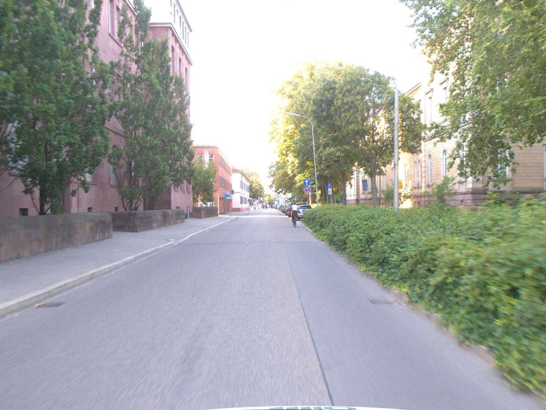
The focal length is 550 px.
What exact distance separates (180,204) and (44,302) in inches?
1460

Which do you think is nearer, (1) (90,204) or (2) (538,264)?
(2) (538,264)

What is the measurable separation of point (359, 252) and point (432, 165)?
50517mm

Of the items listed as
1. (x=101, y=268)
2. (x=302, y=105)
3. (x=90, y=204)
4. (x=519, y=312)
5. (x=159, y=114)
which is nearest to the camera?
(x=519, y=312)

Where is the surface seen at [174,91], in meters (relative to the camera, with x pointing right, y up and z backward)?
(-6.64, 7.29, -37.12)

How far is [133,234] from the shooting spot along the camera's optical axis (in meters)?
27.3

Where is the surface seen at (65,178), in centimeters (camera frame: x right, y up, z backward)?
(-714, 87, -1911)

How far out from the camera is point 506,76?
32.2 meters

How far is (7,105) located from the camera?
45.9 feet

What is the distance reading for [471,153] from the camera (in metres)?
33.0

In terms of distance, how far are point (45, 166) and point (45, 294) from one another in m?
10.1

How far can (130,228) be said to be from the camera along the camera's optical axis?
92.7 feet

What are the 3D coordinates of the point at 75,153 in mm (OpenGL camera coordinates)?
(-6888, 1711, -19345)

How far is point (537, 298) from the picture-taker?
18.2 feet

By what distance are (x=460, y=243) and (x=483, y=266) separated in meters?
1.69

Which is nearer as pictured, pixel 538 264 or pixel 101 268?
pixel 538 264

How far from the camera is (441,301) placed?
7.67 meters

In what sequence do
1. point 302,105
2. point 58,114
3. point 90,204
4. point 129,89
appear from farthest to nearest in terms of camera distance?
point 302,105, point 129,89, point 90,204, point 58,114

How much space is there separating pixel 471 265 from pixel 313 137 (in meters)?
50.1

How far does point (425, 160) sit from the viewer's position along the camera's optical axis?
64.5 metres

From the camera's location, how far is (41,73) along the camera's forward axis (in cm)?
1517

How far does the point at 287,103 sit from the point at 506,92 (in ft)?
122

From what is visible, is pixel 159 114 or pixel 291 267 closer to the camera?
pixel 291 267
